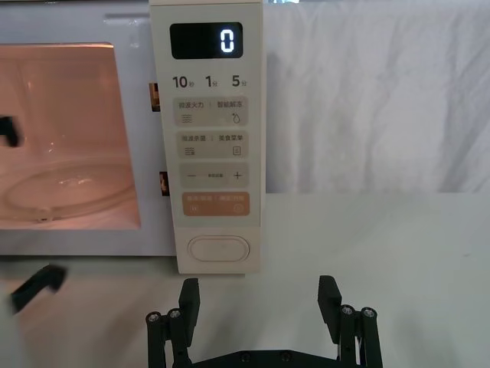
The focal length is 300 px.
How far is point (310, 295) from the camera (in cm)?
28.3
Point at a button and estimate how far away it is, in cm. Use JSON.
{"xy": [213, 248], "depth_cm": 28.1}
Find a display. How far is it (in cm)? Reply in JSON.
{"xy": [193, 40], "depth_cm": 21.7}
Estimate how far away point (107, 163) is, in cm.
50.5
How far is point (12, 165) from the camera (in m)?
0.481
